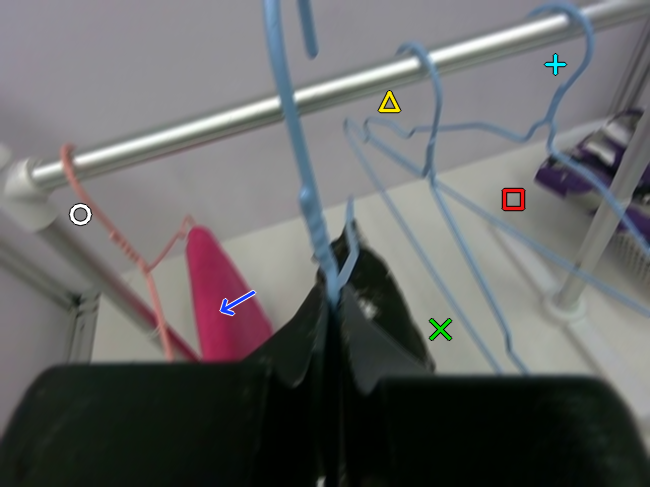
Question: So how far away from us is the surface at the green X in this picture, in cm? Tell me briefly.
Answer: 62.2 cm, roughly.

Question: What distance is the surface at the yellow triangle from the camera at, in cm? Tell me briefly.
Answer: Around 67.4 cm.

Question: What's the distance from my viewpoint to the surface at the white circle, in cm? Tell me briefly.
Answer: 68.8 cm.

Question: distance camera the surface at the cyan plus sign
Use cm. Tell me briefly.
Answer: Depth: 69.7 cm.

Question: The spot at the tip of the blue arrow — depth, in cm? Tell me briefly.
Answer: Roughly 41.6 cm from the viewpoint.

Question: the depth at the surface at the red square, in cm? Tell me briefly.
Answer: Its depth is about 74.9 cm.

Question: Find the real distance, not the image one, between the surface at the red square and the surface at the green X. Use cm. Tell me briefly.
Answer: My estimate is 30.7 cm.

